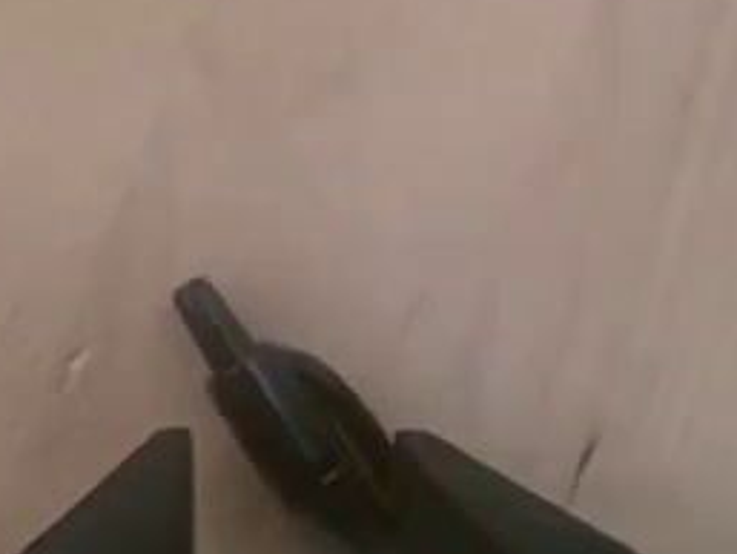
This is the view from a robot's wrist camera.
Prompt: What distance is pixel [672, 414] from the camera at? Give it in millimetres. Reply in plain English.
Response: In camera coordinates, pixel [672, 414] has a depth of 126 millimeters.

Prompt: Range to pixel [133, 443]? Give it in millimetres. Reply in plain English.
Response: In camera coordinates, pixel [133, 443] has a depth of 110 millimeters.

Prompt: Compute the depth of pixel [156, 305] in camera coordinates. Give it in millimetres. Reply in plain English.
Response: In camera coordinates, pixel [156, 305] has a depth of 112 millimeters.

